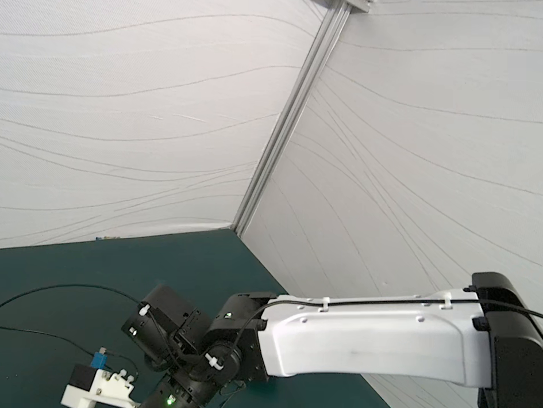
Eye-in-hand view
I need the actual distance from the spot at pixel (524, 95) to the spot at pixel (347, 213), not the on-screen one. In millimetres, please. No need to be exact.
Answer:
Close to 346 mm.
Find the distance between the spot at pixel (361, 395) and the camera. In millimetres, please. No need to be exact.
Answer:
751 mm, roughly.
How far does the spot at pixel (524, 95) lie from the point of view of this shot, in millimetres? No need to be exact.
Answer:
It's roughly 699 mm from the lens.
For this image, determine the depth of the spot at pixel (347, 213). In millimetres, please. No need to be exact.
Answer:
About 889 mm.
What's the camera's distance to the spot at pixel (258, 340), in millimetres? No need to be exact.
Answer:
Looks like 341 mm.
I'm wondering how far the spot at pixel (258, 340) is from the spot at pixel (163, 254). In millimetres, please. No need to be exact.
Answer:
The distance is about 528 mm.
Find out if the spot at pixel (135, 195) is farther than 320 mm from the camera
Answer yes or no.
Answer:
yes
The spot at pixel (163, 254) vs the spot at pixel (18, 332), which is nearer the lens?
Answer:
Pretty sure it's the spot at pixel (18, 332).
